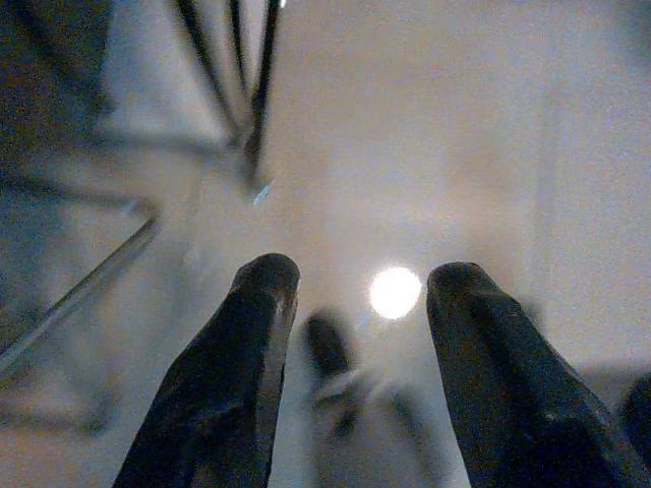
closer: the spot at (140, 248) or the spot at (448, 292): spot at (448, 292)
measured depth of the spot at (253, 184) (mm): 643
the spot at (570, 239) farther than the spot at (245, 375) by (mm): 610
